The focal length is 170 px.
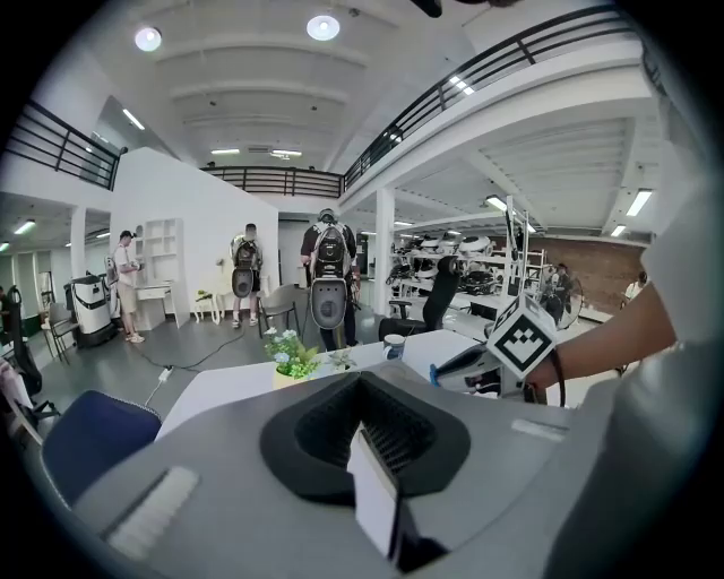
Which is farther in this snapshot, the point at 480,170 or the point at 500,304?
the point at 480,170

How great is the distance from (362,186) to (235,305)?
3355 mm

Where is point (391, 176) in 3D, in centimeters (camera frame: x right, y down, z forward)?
(49.5, -179.3, 244.5)

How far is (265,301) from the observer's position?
187.1 cm

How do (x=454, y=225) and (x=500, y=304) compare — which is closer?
(x=500, y=304)

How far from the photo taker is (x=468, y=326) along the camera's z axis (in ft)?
5.752

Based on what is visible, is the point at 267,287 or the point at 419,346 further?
the point at 267,287

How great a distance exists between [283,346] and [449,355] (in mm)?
619

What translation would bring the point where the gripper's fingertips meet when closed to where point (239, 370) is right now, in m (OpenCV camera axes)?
(-0.424, 0.229, 0.366)

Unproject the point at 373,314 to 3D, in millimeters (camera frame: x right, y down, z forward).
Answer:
(250, 539, 3346)

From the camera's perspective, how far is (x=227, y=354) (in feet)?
5.574

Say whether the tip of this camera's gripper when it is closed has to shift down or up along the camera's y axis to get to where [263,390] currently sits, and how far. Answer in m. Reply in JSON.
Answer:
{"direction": "down", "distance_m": 0.243}

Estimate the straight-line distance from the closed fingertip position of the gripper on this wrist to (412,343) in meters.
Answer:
0.690

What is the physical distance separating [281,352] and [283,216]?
203.65 inches

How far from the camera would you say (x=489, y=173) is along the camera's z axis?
1.840 meters

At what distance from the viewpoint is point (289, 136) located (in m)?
4.804

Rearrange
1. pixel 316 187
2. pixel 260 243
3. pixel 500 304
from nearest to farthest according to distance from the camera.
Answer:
pixel 500 304, pixel 260 243, pixel 316 187

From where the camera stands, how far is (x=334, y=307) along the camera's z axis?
60.09 inches

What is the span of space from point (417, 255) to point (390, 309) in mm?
1321

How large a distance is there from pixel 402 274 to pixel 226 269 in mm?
3180

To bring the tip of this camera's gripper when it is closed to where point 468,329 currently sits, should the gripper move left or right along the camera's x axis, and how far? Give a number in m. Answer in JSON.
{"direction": "right", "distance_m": 1.175}

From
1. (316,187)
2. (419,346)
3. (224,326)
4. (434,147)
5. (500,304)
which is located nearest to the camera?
(419,346)

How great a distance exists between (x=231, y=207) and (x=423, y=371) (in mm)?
3719

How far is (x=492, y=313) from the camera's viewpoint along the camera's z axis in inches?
78.23

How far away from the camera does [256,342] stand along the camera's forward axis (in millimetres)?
2070

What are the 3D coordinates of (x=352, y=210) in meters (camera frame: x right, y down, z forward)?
(-0.248, -2.156, 4.517)

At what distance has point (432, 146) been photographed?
1634 mm
